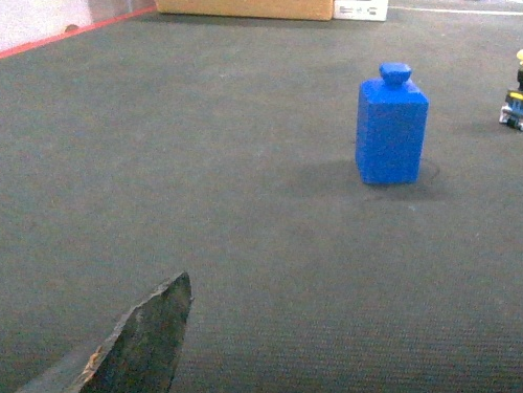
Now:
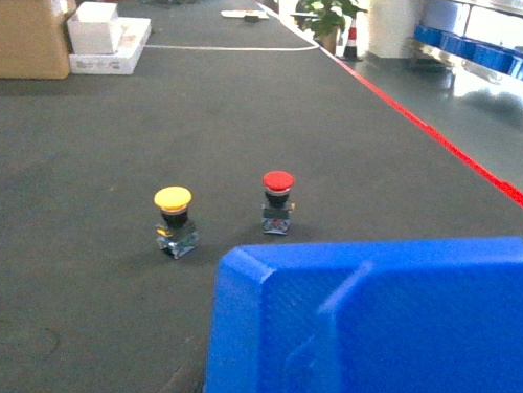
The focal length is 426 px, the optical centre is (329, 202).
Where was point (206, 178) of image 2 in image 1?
[508, 84]
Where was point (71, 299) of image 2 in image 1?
[431, 142]
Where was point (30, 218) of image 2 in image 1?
[356, 92]
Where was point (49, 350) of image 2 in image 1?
[433, 172]
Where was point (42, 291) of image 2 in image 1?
hidden
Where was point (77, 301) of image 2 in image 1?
[438, 145]
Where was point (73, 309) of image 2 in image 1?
[438, 149]
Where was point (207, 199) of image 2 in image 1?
hidden
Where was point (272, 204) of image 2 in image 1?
out of view
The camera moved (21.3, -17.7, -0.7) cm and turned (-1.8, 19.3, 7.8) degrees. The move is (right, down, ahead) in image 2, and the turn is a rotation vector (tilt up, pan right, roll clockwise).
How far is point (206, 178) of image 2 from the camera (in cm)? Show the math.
In image 1: (508, 84)
Lens distortion: small
With the camera's turn undone = (508, 84) rotated by (1.8, -19.3, -7.8) degrees = (339, 66)
Disparity in x = 339 − 206 = 133 px
Pixels from centre = 339 − 329 = 10 px
Depth = (focal length × move right − pixels from centre × move ahead) / disparity = (426 × 21.3 − 10 × (-0.7)) / 133 = (9073.8 − (-7)) / 133 = 9080.8 / 133 = 68.3 cm
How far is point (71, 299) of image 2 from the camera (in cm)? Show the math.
In image 1: (431, 142)
Lens distortion: small
With the camera's turn undone = (431, 142) rotated by (1.8, -19.3, -7.8) degrees = (276, 126)
Disparity in x = 276 − 71 = 205 px
Pixels from centre = 276 − 329 = -53 px
Depth = (focal length × move right − pixels from centre × move ahead) / disparity = (426 × 21.3 − (-53) × (-0.7)) / 205 = (9073.8 − 37.1) / 205 = 9036.7 / 205 = 44.1 cm
